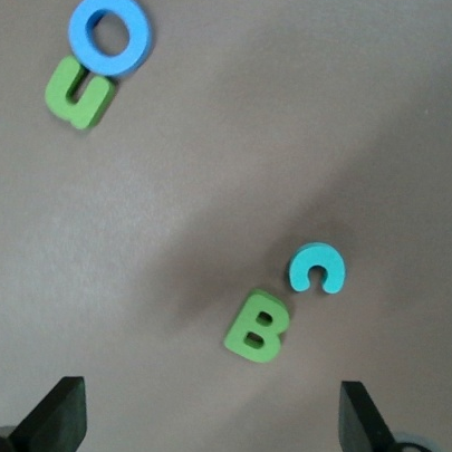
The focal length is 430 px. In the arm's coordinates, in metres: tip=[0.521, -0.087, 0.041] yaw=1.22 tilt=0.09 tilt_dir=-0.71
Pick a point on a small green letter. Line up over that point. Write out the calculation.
Small green letter: at (260, 323)
Spot straight below the gripper: (221, 350)
Error right in the image ~ 0.019 m
Error up in the image ~ 0.015 m
Image right, in the arm's axes = (cos(yaw), sin(yaw)) = (cos(1.22), sin(1.22)) = (0.344, 0.939)
Image up, in the arm's axes = (-sin(yaw), cos(yaw)) = (-0.939, 0.344)
Move = error right * image right + error up * image up = 0.019 * (0.344, 0.939) + 0.015 * (-0.939, 0.344) = (-0.008, 0.023) m
Goal = tip + move = (0.521, -0.087) + (-0.008, 0.023) = (0.513, -0.064) m
Length of the move = sqrt((-0.008)**2 + 0.023**2) = 0.024 m
Lined up before moving (within 0.02 m)? 0.024 >= 0.02, so no
